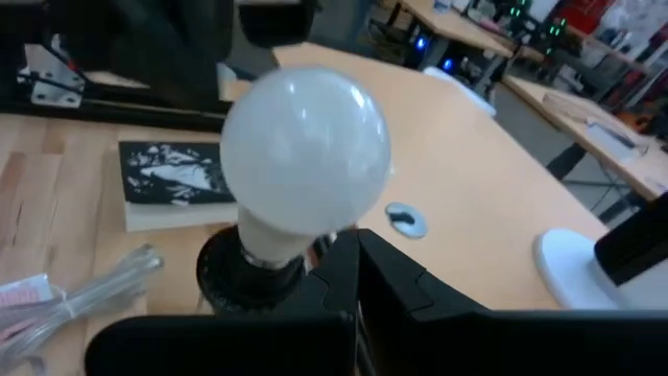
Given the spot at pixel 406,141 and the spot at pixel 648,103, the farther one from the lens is the spot at pixel 648,103.
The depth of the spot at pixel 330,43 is 330.1 centimeters.
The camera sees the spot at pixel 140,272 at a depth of 31.9 centimeters.
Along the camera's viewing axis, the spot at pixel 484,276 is 53.5 centimeters out.
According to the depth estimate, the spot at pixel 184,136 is 50.7 centimeters from the camera.
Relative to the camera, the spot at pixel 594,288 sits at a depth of 58.8 centimeters.
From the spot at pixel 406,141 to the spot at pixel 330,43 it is 284.6 centimeters.
